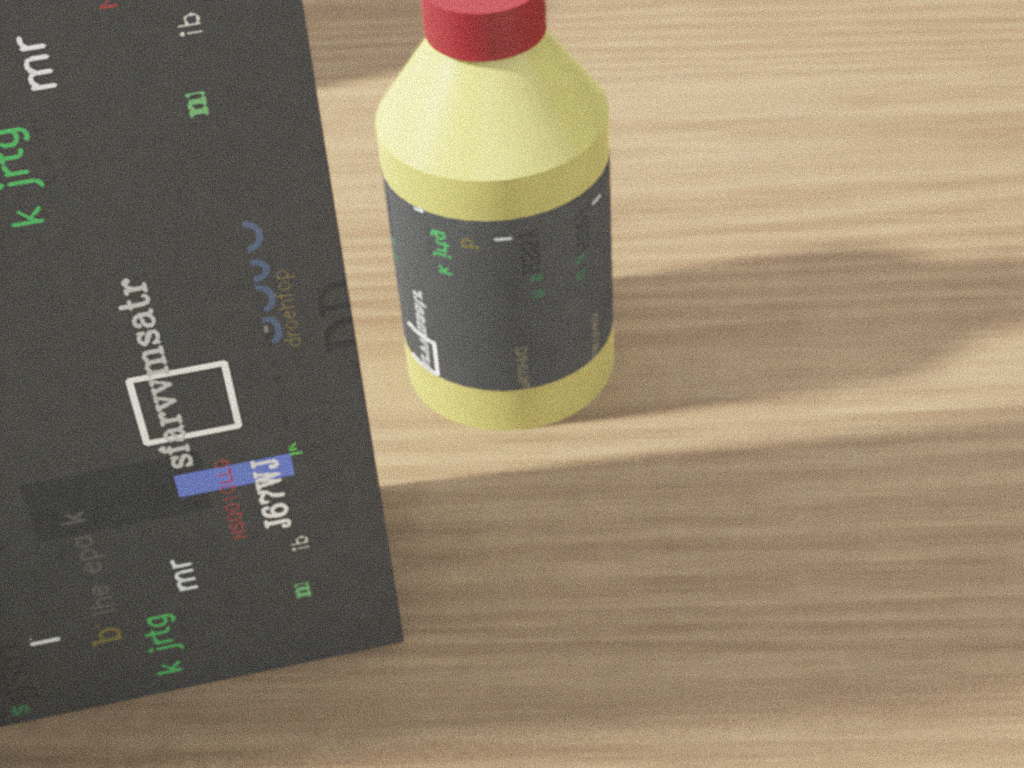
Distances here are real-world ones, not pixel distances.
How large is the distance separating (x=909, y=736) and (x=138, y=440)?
0.184 m

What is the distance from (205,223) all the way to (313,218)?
20mm

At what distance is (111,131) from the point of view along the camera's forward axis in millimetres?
296

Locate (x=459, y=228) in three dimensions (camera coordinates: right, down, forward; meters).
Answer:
(-0.013, -0.039, 0.414)

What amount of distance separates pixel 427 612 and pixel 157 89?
168mm

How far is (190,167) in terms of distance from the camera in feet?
0.998

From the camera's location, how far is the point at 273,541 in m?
0.373

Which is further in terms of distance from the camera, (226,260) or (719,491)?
(719,491)

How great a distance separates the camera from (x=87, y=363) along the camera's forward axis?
1.078 feet

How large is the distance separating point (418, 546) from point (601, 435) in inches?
2.44

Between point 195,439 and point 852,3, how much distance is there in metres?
0.363

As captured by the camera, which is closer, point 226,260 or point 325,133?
point 226,260

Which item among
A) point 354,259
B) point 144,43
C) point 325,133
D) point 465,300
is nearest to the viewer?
point 144,43

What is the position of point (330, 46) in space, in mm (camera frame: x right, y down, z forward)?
(-67, -125, 614)

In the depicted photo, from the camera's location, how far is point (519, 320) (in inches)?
17.03

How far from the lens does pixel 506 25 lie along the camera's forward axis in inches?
15.41

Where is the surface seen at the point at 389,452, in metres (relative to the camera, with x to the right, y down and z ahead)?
(-0.034, 0.019, 0.456)

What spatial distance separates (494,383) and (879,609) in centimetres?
11.7

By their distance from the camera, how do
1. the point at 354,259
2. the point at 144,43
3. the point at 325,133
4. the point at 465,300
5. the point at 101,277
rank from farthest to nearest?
the point at 325,133 > the point at 354,259 > the point at 465,300 > the point at 101,277 > the point at 144,43

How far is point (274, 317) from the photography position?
33.1 cm

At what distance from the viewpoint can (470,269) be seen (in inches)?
16.60

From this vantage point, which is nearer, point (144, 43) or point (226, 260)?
point (144, 43)

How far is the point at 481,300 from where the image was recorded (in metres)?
0.428
